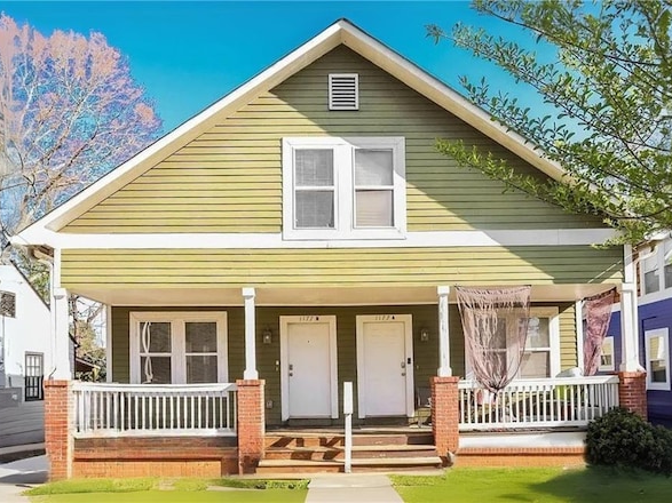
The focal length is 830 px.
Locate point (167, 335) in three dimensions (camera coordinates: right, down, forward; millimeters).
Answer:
(-3096, 1548, 15244)

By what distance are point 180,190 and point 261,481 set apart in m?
4.62

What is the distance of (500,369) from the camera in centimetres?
1280

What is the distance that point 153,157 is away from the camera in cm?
1278

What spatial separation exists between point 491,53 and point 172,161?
6.82 metres

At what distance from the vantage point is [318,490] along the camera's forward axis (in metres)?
11.1

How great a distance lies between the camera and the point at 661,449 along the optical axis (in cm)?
1179

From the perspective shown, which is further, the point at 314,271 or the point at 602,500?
the point at 314,271

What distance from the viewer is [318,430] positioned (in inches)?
553

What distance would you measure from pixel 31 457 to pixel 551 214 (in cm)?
1241

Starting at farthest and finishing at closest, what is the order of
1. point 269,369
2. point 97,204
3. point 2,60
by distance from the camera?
point 2,60 → point 269,369 → point 97,204

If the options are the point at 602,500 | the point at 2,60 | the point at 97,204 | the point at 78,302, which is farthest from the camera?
the point at 78,302

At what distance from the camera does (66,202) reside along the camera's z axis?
12425 millimetres

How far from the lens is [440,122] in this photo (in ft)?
43.3

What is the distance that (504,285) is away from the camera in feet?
42.6

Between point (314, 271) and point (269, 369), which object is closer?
point (314, 271)

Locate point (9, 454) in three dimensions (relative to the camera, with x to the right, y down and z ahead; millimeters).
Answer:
(-7590, 4728, 19314)

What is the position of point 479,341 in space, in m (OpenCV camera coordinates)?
(2.22, 1.39, 12.81)

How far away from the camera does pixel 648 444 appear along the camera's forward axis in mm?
11813

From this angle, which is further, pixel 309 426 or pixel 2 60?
pixel 2 60

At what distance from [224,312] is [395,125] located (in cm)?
482

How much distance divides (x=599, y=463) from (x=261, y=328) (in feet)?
20.8

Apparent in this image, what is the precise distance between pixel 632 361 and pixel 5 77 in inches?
697
